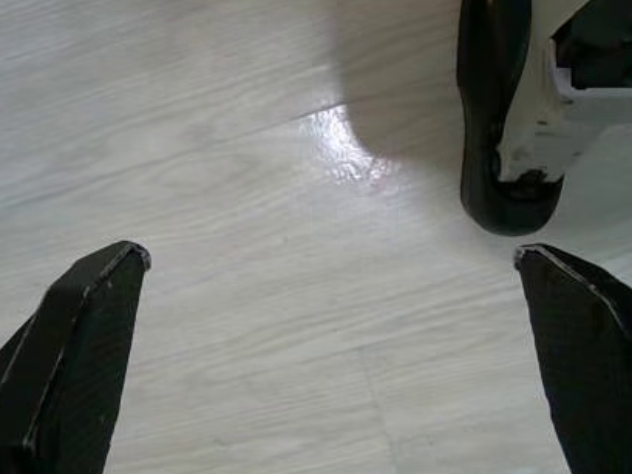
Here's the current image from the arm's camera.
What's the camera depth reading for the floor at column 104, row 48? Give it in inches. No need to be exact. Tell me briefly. Looking through the camera, the floor at column 104, row 48 is about 18 inches away.
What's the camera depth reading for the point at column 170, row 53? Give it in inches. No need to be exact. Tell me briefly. Looking through the camera, the point at column 170, row 53 is about 18 inches away.
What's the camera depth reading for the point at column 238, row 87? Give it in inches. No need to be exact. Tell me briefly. Looking through the camera, the point at column 238, row 87 is about 18 inches away.
